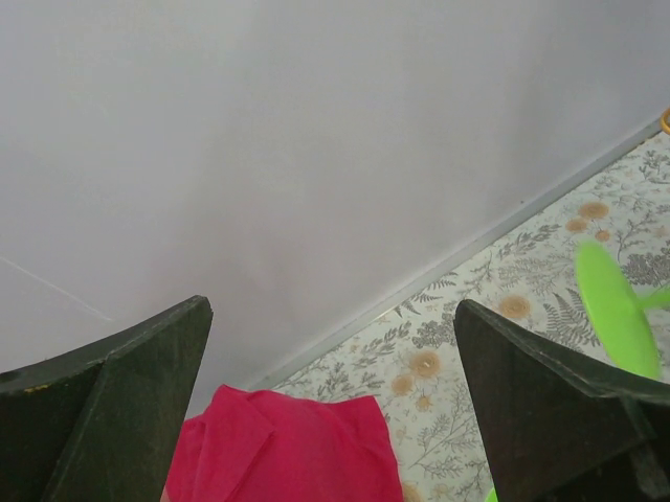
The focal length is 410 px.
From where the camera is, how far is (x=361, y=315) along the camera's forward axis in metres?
0.646

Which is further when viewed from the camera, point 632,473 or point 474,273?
point 474,273

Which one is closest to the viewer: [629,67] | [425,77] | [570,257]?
[425,77]

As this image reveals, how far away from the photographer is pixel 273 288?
1.816ft

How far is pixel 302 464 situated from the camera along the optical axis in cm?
40.1

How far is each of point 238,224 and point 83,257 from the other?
16.5 centimetres

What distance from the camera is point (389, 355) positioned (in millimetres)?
578

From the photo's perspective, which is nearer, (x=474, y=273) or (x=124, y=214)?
(x=124, y=214)

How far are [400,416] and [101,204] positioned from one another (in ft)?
1.378

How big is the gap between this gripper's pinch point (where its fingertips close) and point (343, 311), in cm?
49.3

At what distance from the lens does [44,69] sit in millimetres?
330

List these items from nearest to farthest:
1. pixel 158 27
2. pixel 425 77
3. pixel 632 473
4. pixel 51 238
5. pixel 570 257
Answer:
pixel 632 473 → pixel 158 27 → pixel 51 238 → pixel 425 77 → pixel 570 257

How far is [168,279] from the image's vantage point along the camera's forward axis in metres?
0.478

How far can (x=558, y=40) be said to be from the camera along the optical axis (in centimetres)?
53.6

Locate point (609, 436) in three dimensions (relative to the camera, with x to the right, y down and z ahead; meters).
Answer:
(0.044, 0.029, 0.065)

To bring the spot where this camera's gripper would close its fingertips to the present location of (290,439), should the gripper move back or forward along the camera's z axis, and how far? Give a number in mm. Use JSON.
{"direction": "forward", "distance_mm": 267}

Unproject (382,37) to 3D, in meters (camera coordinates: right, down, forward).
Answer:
(0.049, -0.237, 0.434)

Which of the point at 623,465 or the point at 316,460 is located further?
the point at 316,460

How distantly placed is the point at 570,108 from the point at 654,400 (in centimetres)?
68.1

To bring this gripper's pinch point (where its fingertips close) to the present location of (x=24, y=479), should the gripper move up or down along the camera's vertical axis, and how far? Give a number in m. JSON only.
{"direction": "down", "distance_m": 0.018}

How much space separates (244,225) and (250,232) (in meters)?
0.013

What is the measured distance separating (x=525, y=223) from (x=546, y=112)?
170mm

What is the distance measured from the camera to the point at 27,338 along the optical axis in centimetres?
44.3

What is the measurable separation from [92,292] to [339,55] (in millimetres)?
372

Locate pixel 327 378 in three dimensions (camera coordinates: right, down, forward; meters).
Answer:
(-0.015, 0.176, 0.589)

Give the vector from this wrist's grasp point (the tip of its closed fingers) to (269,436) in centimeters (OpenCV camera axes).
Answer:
(-6.5, 16.5, 26.3)

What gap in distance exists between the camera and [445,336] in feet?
1.857
